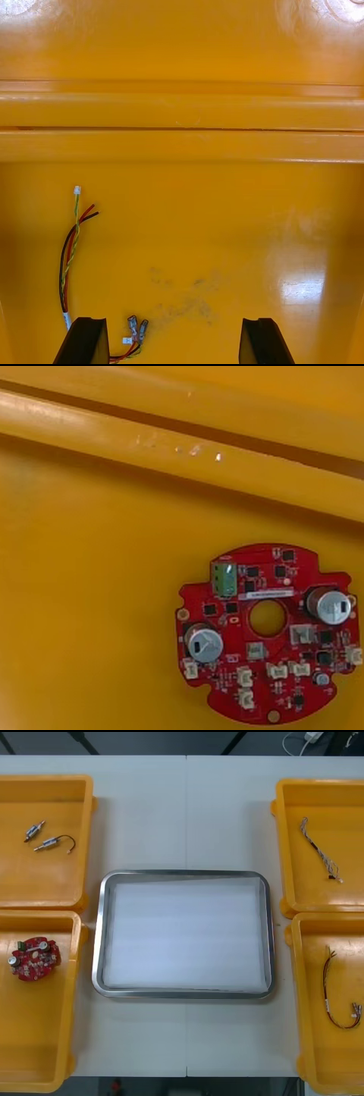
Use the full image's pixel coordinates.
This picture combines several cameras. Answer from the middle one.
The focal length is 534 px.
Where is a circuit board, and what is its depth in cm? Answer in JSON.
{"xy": [266, 632], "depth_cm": 26.9}
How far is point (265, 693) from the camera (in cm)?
26.5
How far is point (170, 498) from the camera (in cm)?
26.0
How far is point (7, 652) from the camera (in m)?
0.28
